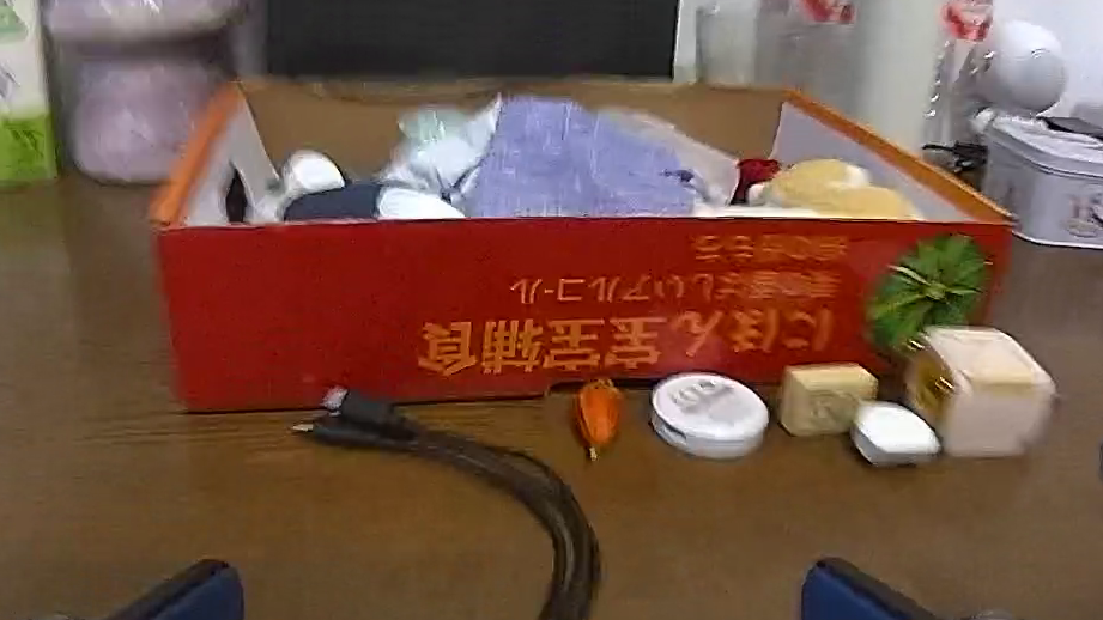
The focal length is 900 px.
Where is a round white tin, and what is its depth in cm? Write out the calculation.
Position in the image: (708, 409)
Endpoints: (650, 416), (768, 416)
Span in pixels = 768 - 650 = 118 px
Physical span ≈ 4.1 cm
Depth = focal length · physical span / span in pixels = 900 · 4.1 / 118 = 31.3 cm
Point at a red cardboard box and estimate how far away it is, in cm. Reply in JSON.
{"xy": [581, 312], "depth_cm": 30.1}
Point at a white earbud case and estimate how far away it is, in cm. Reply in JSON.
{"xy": [892, 436], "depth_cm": 28.5}
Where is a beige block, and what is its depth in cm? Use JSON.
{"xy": [824, 394], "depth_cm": 29.9}
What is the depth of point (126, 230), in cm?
44.7
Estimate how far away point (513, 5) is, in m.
0.511
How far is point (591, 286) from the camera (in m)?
0.296
